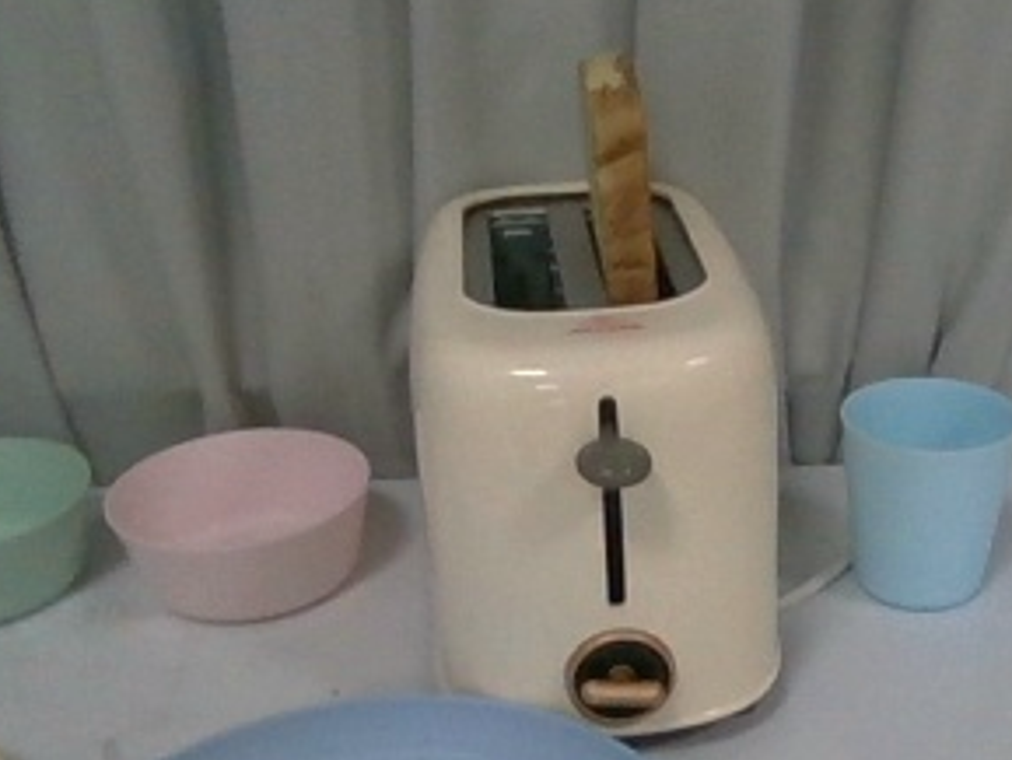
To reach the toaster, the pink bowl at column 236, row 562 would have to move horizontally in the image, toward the right.
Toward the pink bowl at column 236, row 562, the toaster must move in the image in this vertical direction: down.
